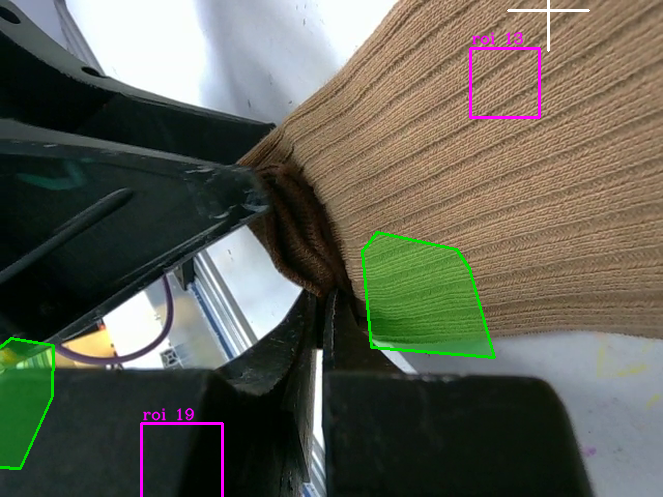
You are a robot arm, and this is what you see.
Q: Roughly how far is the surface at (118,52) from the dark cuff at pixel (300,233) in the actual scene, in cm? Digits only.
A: 27.9
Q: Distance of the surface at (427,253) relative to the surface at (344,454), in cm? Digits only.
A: 7.4
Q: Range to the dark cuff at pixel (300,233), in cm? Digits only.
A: 13.6
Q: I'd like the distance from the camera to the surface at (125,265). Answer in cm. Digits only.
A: 12.0
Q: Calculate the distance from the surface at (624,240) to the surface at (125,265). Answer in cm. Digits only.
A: 12.2
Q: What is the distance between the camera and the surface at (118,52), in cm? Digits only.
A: 31.3
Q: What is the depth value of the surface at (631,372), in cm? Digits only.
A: 7.5
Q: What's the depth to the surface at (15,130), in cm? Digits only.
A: 10.0
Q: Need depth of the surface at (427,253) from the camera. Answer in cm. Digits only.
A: 10.0
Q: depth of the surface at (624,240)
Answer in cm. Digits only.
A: 6.4
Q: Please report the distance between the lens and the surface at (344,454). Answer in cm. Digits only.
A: 3.0
